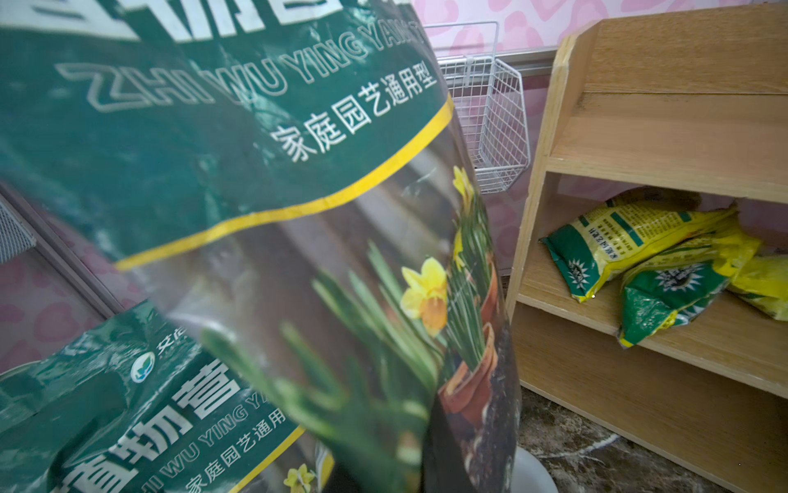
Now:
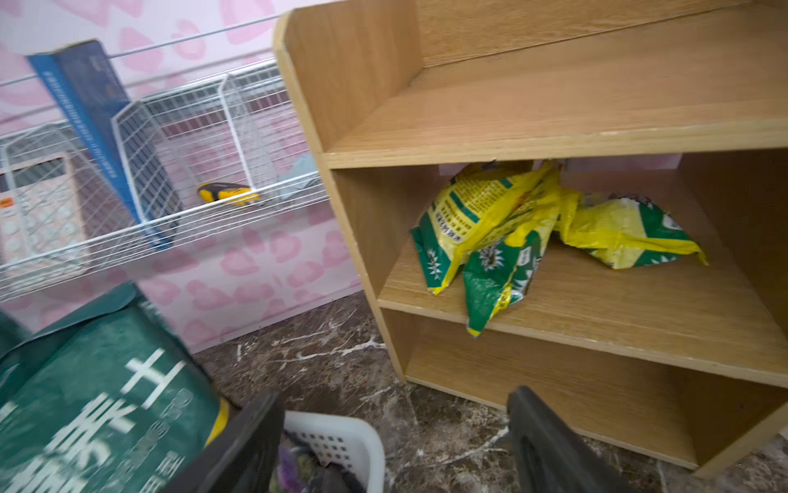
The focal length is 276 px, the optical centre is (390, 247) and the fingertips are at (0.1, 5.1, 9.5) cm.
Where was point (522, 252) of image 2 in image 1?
[723, 281]
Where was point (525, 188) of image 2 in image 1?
[701, 225]
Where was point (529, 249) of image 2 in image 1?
[725, 281]
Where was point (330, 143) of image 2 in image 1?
[552, 149]
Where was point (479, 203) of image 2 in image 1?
[649, 229]
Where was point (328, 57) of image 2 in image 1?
[574, 76]
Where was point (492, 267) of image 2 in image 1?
[676, 289]
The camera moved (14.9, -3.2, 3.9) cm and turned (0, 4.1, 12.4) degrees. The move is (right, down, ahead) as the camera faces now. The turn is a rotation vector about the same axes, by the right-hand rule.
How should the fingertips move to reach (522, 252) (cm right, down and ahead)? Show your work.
Same point in image 1: (723, 281)
Lens distortion: small
Without the rotation = (723, 281) rotated by (0, -4.1, -12.4) degrees = (678, 214)
Disparity in x = 678 - 522 = 156 px
Pixels from centre = 678 - 390 = 288 px
Depth = (focal length * move right - pixels from centre * move ahead) / disparity = (276 * 14.9 - 288 * 3.9) / 156 = (4112.4 - 1123.2) / 156 = 2989.2 / 156 = 19.2 cm
Right of the camera = (x - centre x) * depth / focal length = (522 - 390) * 19.2 / 276 = 9.2 cm
Down from the camera = (y - centre y) * depth / focal length = (252 - 247) * 19.2 / 276 = 0.3 cm
Offset = (right, down, depth) - fingertips = (9.2, 0.3, 19.2) - (0.1, 5.1, 9.5) = (9.1, -4.8, 9.7) cm
If I closed now, would that point be between the fingertips? no
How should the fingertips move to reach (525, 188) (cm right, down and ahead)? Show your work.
Same point in image 1: (701, 225)
Lens distortion: small
Without the rotation = (701, 225) rotated by (0, -4.1, -12.4) degrees = (649, 167)
Disparity in x = 649 - 525 = 124 px
Pixels from centre = 649 - 390 = 259 px
Depth = (focal length * move right - pixels from centre * move ahead) / disparity = (276 * 14.9 - 259 * 3.9) / 124 = (4112.4 - 1010.1) / 124 = 3102.3 / 124 = 25.0 cm
Right of the camera ≈ 12.2 cm
Down from the camera ≈ -5.0 cm
Offset = (right, down, depth) - fingertips = (12.2, -5.0, 25.0) - (0.1, 5.1, 9.5) = (12.1, -10.1, 15.5) cm
If I closed now, would that point be between the fingertips? no
